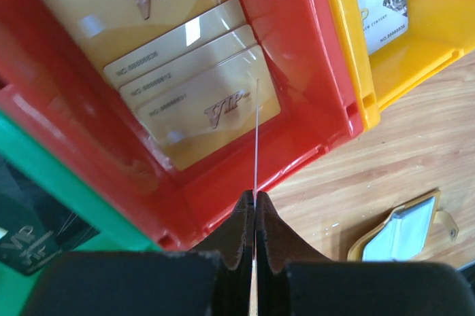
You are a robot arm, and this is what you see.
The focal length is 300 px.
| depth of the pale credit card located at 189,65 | 17cm |
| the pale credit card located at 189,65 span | 9cm |
